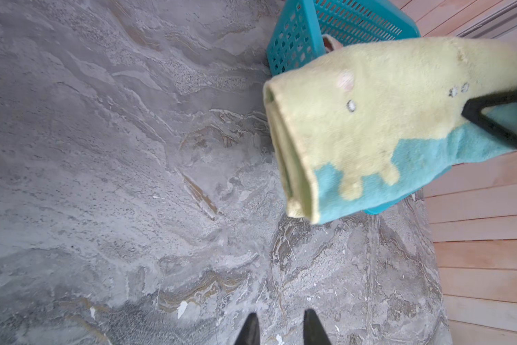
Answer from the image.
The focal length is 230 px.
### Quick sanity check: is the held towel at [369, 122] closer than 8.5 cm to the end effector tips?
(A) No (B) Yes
A

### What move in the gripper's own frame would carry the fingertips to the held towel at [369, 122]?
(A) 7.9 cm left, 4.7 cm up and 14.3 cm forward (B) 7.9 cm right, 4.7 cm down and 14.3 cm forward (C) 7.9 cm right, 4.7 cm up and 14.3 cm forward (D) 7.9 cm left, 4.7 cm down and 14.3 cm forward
C

